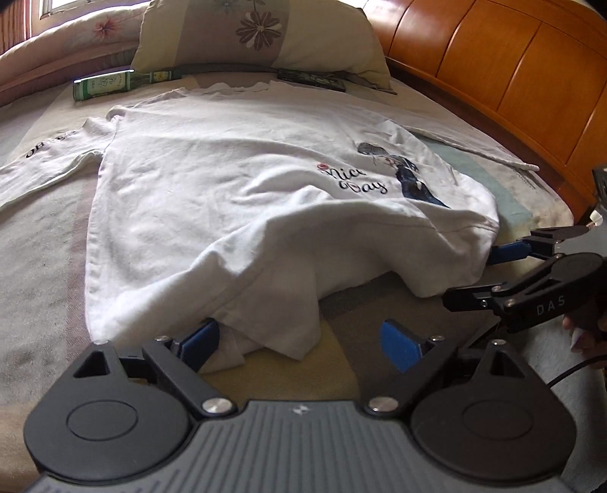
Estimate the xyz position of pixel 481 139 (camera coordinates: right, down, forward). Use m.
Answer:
(0.450, -0.289, 0.551)

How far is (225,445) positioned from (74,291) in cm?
17.6

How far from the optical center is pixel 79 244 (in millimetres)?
174

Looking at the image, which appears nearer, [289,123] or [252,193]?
[252,193]

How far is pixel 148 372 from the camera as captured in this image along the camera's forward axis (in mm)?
86

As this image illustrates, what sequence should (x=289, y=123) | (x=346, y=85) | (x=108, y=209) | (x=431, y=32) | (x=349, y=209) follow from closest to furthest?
1. (x=349, y=209)
2. (x=108, y=209)
3. (x=289, y=123)
4. (x=346, y=85)
5. (x=431, y=32)

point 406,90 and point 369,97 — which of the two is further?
point 406,90

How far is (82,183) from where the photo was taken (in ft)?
0.729

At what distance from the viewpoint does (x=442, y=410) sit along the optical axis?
5.4 cm

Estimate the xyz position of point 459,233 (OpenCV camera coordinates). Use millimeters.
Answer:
(148, -21, 232)

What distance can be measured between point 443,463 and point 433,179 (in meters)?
0.350

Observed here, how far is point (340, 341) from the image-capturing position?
0.173 meters

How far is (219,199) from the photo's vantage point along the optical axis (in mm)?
233

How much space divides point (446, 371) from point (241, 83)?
577 mm

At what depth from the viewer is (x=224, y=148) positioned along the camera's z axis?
0.932 feet

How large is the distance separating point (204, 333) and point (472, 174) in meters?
0.445

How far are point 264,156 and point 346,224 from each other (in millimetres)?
150

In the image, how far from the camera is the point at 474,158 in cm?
43.2

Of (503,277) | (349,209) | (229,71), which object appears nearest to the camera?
(349,209)

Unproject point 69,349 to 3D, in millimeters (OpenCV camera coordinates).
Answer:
(-143, 58, 124)

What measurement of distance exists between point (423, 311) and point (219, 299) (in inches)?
5.81

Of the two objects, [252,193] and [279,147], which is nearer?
[252,193]

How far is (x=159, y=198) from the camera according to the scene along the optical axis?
0.725ft
